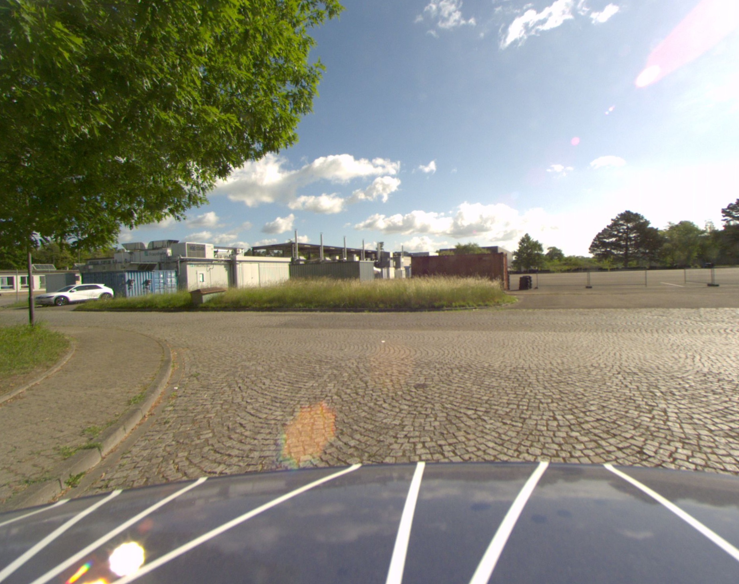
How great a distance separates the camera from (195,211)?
7782 millimetres

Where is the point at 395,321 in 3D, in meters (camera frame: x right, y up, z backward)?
(1.00, -1.01, -12.50)

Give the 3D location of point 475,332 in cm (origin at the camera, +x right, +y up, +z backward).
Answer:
(287, -108, -941)

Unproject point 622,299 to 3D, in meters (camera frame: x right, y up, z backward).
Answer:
(11.85, -0.35, -15.43)

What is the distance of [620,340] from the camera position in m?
7.20

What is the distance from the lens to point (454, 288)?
17.1m

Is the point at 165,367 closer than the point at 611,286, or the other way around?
the point at 165,367

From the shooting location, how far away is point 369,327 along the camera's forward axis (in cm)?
1148

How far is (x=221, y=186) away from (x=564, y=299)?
633 inches

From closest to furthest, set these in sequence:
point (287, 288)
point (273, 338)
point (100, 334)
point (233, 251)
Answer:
point (273, 338)
point (100, 334)
point (287, 288)
point (233, 251)

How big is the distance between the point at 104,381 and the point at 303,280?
18084 mm

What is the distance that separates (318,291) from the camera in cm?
1973

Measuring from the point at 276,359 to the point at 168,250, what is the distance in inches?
1596

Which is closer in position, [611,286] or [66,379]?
[66,379]

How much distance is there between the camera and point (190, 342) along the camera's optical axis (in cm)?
1104

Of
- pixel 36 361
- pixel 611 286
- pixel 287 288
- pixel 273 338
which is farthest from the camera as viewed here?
pixel 611 286

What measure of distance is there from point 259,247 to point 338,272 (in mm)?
41001

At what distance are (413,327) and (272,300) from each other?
11411 millimetres

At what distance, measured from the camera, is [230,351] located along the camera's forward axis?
9.31 metres

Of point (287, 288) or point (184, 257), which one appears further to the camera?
point (184, 257)

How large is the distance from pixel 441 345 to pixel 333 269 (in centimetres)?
1985

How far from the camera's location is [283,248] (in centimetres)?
6449

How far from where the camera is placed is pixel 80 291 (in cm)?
3284
